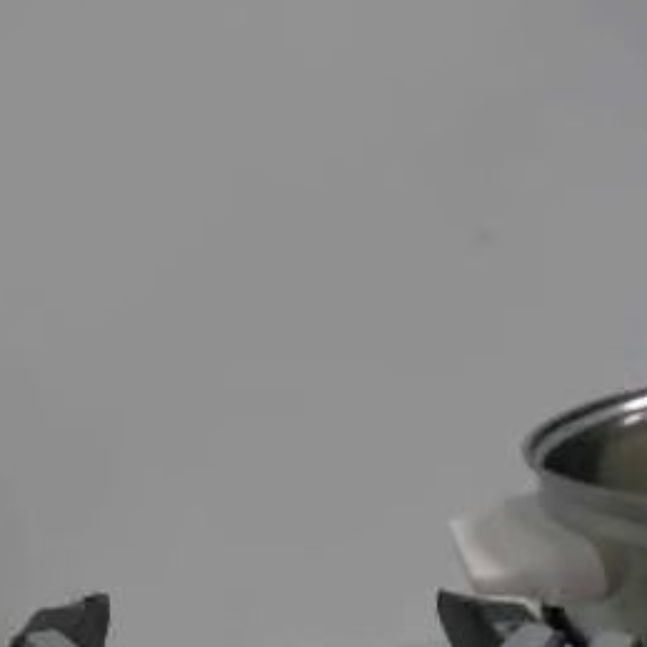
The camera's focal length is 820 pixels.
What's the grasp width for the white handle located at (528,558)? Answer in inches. It measures about 1.7 in.
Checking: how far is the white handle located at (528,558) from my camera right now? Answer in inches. Approximately 11.7 in.
